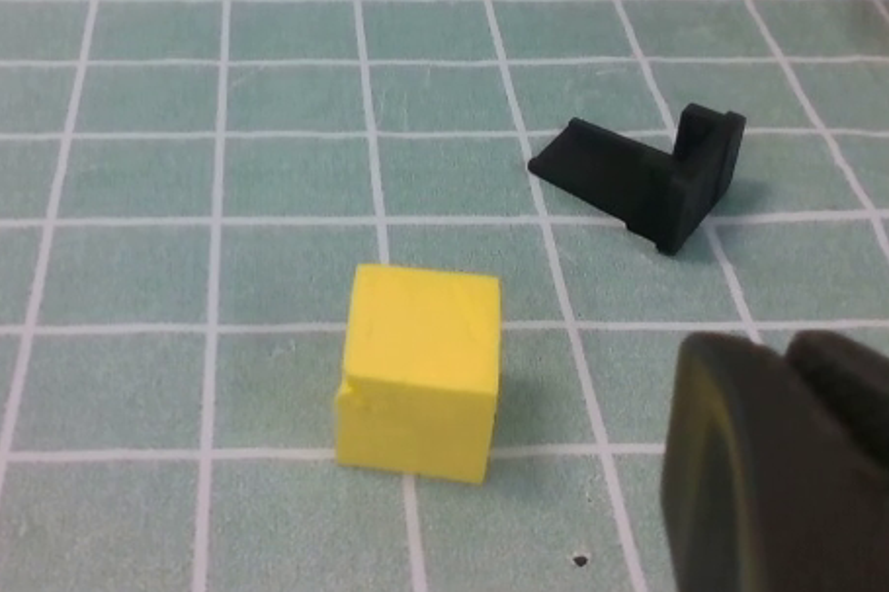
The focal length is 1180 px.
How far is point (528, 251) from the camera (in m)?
0.337
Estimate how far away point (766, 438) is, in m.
0.088
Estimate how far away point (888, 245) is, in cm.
34.1
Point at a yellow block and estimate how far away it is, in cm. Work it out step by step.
Location: (419, 370)
Edge pixels: (406, 474), (435, 271)
Span in pixels = sqrt((435 - 406)**2 + (474 - 271)**2) = 205 px
Physical span ~ 4.8 cm
Distance from the camera = focal length * physical span / span in pixels = 1180 * 4.8 / 205 = 27.6 cm
